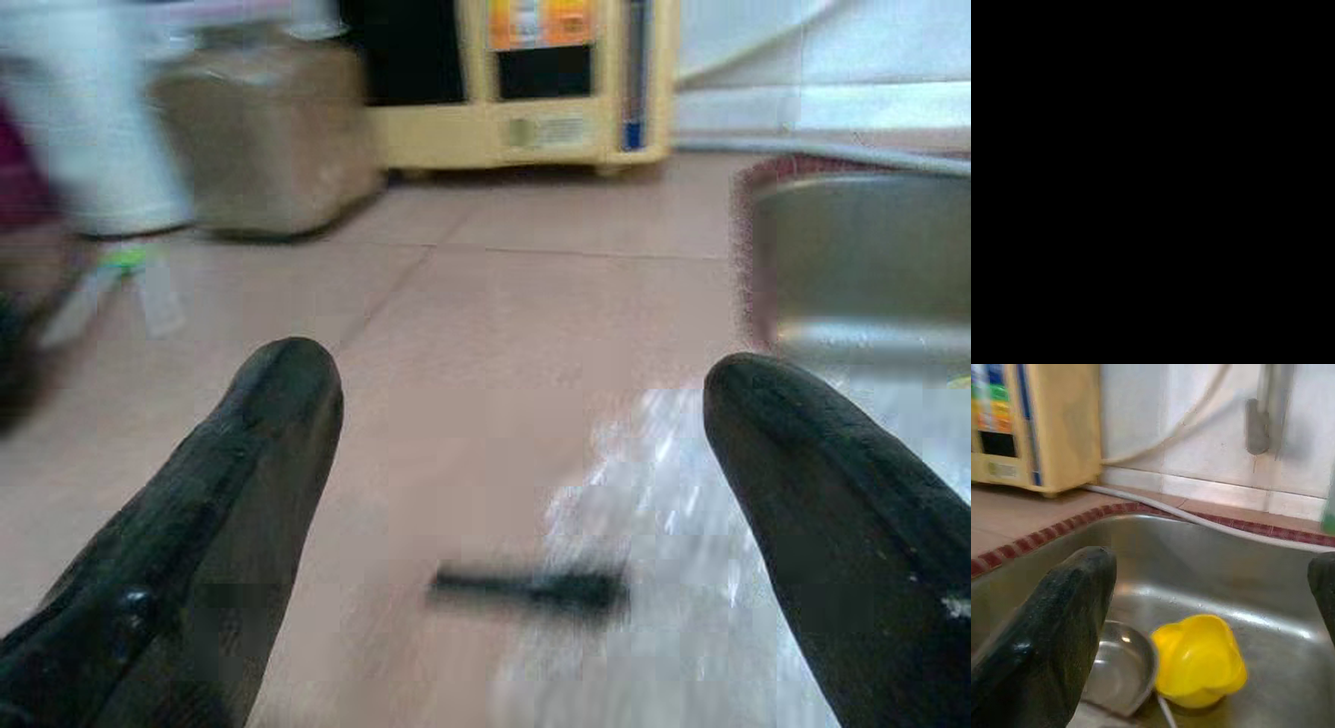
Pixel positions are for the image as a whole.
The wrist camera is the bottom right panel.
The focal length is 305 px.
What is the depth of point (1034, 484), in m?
0.443
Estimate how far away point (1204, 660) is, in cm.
36.6
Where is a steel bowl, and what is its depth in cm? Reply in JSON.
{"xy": [1120, 666], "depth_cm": 38.7}
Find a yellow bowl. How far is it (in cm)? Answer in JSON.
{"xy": [1198, 658], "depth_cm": 37.2}
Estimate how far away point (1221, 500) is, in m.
0.531
